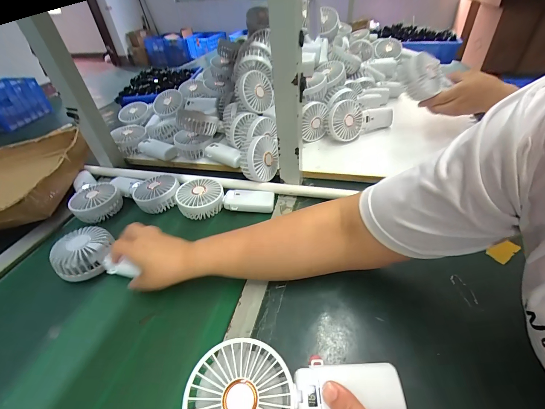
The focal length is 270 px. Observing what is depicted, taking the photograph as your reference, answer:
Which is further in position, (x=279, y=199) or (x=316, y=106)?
(x=316, y=106)

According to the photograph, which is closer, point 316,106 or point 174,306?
point 174,306

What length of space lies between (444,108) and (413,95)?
0.260ft

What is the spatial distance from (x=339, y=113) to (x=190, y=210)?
372 millimetres

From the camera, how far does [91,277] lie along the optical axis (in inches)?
16.10

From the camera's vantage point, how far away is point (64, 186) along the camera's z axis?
0.553 meters

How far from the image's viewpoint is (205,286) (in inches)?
14.97

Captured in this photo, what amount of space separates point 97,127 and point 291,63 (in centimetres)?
44.5

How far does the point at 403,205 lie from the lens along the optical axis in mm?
271

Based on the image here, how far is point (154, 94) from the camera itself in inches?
35.46

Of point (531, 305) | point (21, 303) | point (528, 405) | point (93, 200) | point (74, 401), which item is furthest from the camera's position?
point (93, 200)

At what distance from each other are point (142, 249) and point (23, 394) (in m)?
0.189

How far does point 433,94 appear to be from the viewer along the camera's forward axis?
20.87 inches

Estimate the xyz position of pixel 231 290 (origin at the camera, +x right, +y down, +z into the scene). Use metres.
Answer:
(-0.058, 0.123, 0.378)

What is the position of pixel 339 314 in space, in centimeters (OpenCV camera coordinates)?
(8.3, 13.7, 33.2)

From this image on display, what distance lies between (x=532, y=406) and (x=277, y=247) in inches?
11.36

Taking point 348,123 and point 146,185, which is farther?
point 348,123

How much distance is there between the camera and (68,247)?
0.409 metres

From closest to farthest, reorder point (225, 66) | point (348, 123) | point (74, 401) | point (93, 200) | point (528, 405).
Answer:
point (528, 405), point (74, 401), point (93, 200), point (348, 123), point (225, 66)

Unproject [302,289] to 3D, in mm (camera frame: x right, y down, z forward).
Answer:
(41, 114, 357)

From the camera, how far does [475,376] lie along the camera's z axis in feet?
0.901

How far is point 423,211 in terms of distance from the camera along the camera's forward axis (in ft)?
0.840

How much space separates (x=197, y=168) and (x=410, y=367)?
20.48 inches
